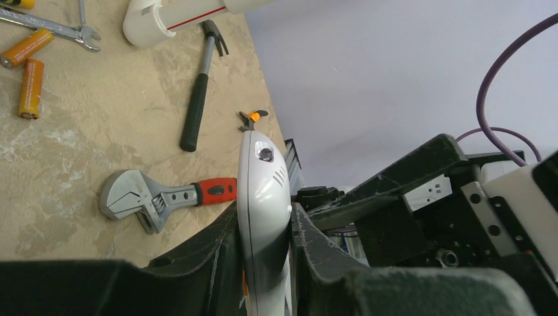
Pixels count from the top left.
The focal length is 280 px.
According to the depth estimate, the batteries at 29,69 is 20 cm from the camera.
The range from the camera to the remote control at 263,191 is 10 cm.
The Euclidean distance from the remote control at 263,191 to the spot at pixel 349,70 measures 67 cm.
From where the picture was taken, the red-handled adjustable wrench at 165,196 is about 30 cm away.
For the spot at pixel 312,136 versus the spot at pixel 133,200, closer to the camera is the spot at pixel 133,200.
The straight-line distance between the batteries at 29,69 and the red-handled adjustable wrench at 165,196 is 15 cm.
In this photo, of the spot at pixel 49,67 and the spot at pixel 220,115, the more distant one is the spot at pixel 220,115.
